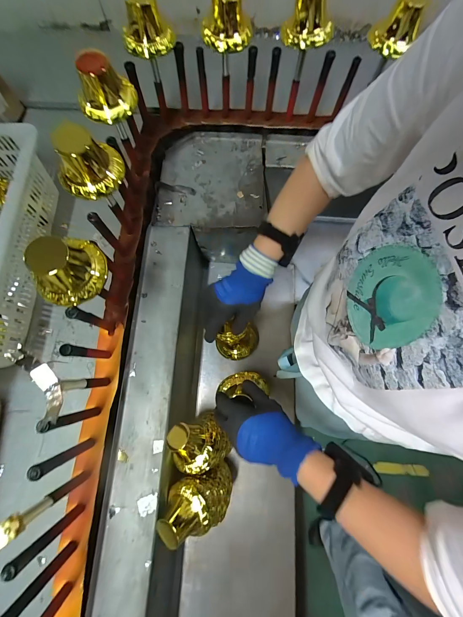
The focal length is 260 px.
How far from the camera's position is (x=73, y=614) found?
409mm

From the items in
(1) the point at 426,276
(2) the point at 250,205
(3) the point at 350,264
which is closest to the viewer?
(1) the point at 426,276

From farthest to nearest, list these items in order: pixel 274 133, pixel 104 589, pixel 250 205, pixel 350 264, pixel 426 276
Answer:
pixel 274 133, pixel 250 205, pixel 104 589, pixel 350 264, pixel 426 276

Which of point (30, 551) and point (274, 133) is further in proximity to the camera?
point (274, 133)

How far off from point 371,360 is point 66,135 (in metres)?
0.458

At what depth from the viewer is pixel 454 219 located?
18.8 centimetres

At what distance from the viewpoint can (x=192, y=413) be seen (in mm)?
669

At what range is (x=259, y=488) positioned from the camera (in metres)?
0.641

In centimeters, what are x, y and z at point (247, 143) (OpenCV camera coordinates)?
(4.2, -43.9, 68.8)

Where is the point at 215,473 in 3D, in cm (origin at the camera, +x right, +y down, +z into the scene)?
(-3.4, 35.7, 55.9)

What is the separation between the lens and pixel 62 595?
39.6 cm

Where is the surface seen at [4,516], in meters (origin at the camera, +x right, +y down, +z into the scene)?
(-0.397, 0.363, 0.452)

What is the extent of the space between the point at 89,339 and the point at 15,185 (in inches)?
12.67

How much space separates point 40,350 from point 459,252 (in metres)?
0.666

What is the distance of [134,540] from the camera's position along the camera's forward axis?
0.448 meters

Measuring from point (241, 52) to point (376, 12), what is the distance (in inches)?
27.36

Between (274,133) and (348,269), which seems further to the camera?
(274,133)

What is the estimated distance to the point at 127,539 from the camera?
449 millimetres

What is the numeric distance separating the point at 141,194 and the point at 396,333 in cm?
58.5

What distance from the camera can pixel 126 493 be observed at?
466 millimetres

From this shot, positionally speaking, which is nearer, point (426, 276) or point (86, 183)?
point (426, 276)

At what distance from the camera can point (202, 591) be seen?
1.883 feet

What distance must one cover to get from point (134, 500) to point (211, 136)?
32.89 inches
